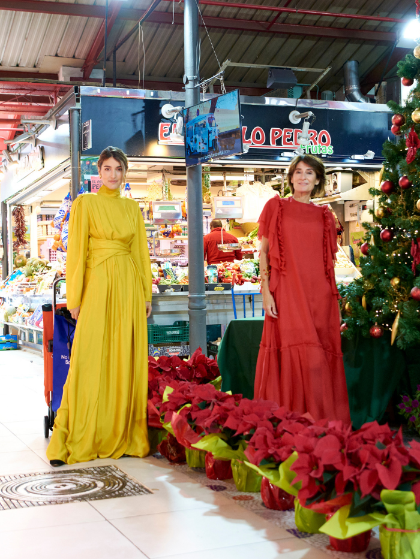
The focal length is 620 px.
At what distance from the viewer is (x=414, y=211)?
3.42 metres

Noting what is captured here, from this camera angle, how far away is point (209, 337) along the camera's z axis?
7203 mm

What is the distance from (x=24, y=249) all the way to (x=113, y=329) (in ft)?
34.6

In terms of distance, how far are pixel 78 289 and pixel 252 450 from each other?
1537mm

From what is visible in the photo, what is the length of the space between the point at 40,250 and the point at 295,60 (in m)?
8.39

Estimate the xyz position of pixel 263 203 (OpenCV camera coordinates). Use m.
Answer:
(0.73, -1.05, 8.49)

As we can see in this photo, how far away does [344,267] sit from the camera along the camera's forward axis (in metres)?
8.01

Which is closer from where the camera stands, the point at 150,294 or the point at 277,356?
the point at 277,356

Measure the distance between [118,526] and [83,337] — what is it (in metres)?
1.36

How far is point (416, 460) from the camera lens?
79.6 inches

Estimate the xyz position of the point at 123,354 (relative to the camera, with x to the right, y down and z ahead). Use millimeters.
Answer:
(-503, 442, 3613)

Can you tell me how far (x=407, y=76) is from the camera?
11.3ft

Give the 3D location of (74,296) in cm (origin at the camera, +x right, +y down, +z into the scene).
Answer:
(-79, 10, 357)

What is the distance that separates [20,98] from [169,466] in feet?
36.9

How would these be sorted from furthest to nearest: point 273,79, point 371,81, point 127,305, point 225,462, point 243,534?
point 371,81 → point 273,79 → point 127,305 → point 225,462 → point 243,534

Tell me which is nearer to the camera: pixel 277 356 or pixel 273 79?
pixel 277 356

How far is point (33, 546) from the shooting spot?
223cm

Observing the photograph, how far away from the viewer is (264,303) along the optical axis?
329 cm

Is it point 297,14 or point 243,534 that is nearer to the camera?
point 243,534

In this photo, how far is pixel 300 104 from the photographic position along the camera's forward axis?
815 cm

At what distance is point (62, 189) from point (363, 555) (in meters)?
11.7

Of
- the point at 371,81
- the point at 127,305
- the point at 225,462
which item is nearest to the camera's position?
the point at 225,462

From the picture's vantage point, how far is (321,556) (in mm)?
2111
